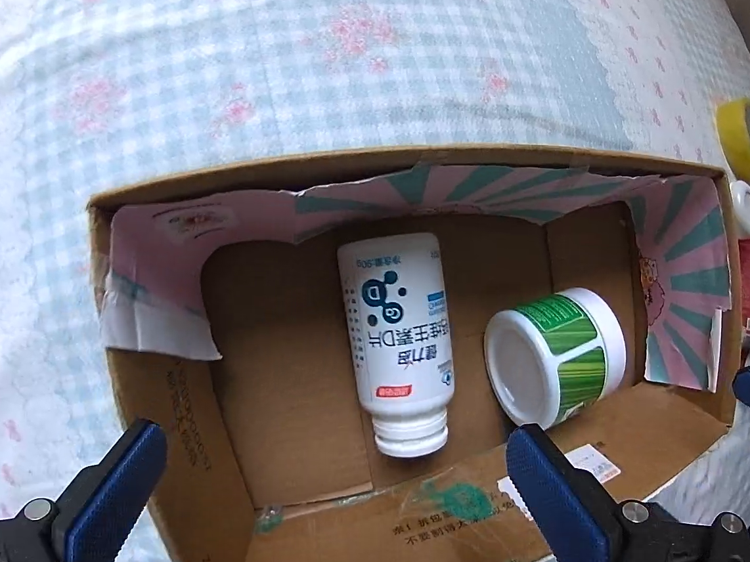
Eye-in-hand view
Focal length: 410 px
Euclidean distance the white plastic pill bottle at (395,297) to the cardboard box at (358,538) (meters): 0.115
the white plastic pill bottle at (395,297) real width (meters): 0.045
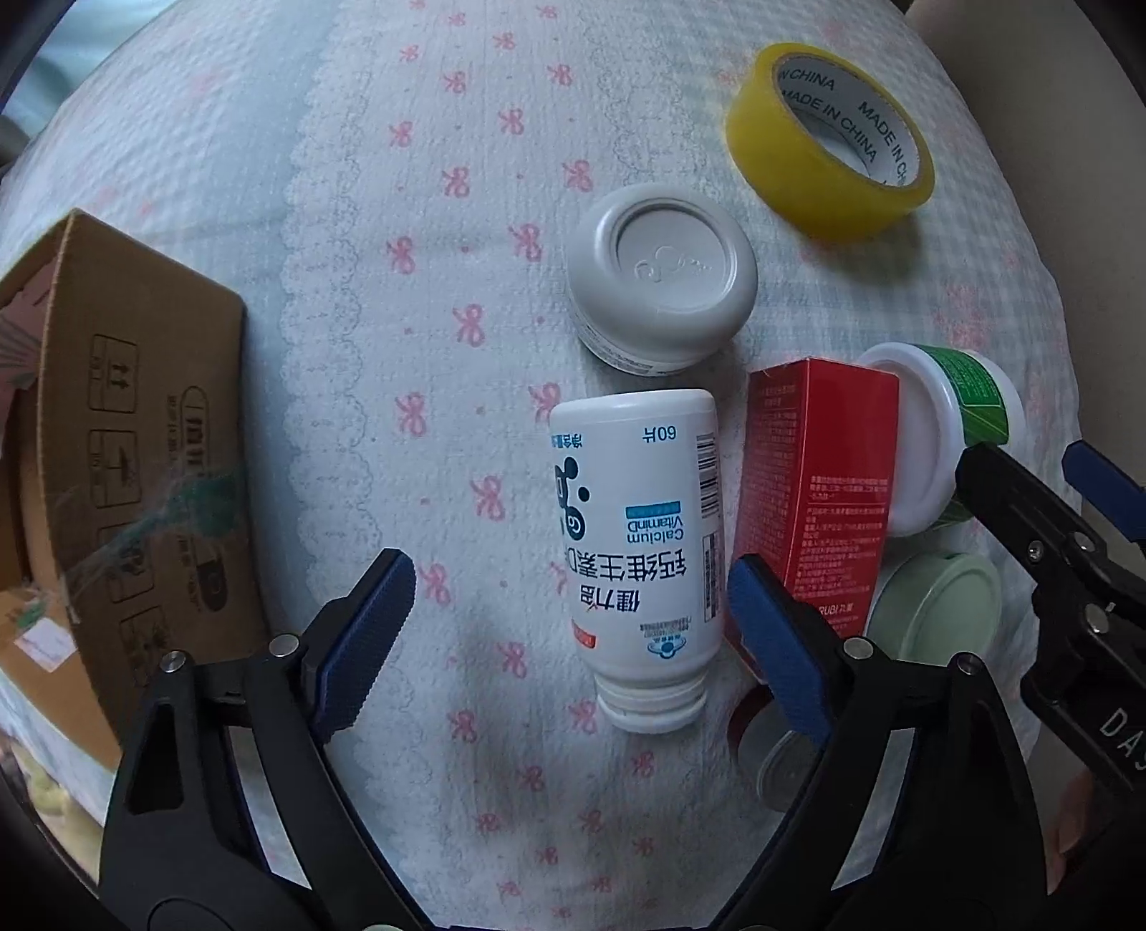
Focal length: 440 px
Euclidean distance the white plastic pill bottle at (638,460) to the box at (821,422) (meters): 0.057
